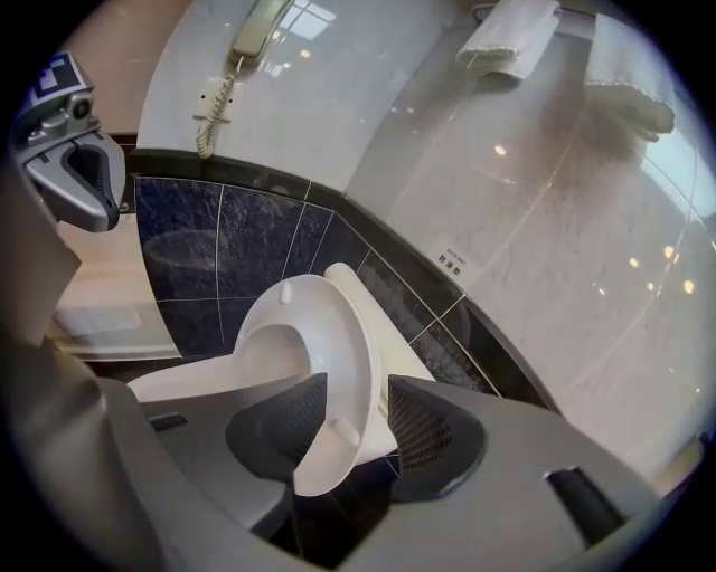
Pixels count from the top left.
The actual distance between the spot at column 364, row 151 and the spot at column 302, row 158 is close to 0.186 meters.
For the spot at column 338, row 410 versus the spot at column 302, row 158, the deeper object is the spot at column 302, row 158.
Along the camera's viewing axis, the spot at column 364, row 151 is 0.418 meters out.
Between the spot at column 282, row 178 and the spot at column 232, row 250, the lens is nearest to the spot at column 282, row 178.
